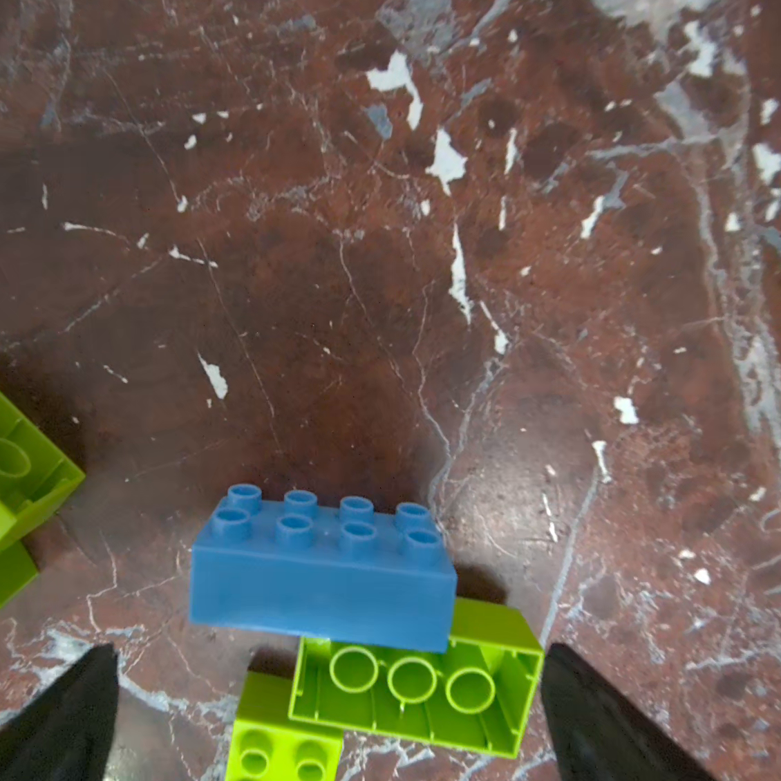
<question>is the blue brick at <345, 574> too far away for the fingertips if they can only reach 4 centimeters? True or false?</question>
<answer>false</answer>
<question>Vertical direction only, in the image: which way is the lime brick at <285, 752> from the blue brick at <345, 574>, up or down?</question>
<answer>down</answer>
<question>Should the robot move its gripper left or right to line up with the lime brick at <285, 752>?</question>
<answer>left</answer>
